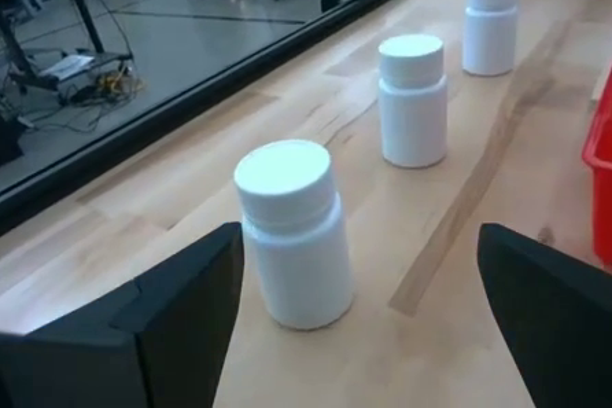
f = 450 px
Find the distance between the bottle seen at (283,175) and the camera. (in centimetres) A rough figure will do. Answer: The bottle seen at (283,175) sits about 16 cm away.
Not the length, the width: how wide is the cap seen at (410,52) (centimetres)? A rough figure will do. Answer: 3 cm
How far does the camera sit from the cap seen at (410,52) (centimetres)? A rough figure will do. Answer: Approximately 24 cm.
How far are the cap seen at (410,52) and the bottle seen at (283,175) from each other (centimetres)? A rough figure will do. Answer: 12 cm or so.
